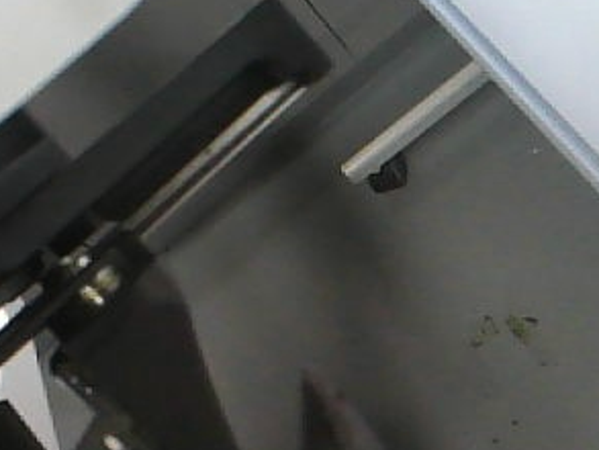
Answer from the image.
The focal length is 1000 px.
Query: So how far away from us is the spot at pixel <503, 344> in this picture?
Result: 1148 millimetres
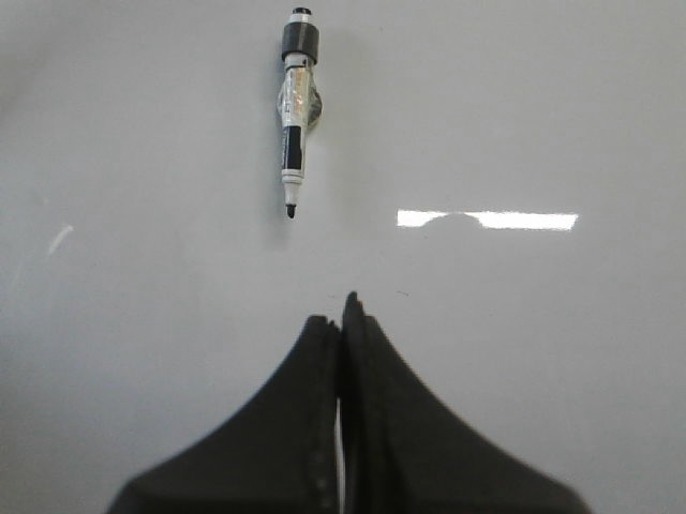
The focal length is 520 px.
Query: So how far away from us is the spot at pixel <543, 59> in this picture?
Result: 353 millimetres
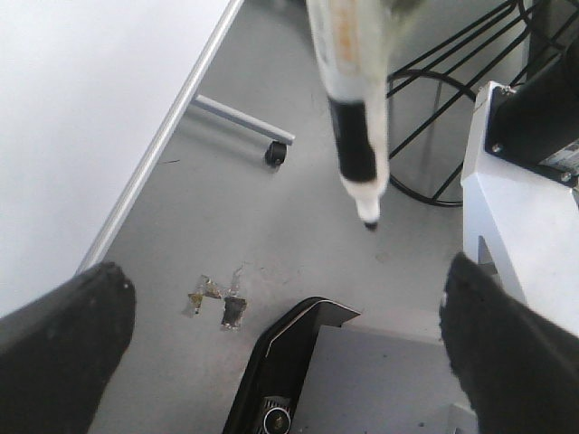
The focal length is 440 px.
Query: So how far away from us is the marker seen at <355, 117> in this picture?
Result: 118 millimetres
